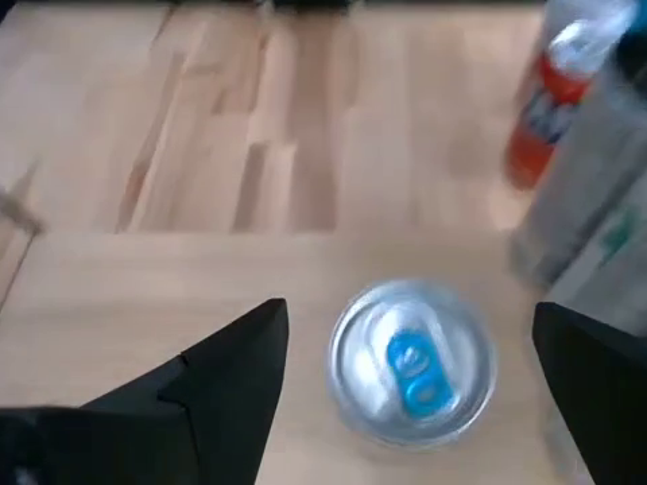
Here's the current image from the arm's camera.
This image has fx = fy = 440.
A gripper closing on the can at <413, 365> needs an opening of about 4.1 in.
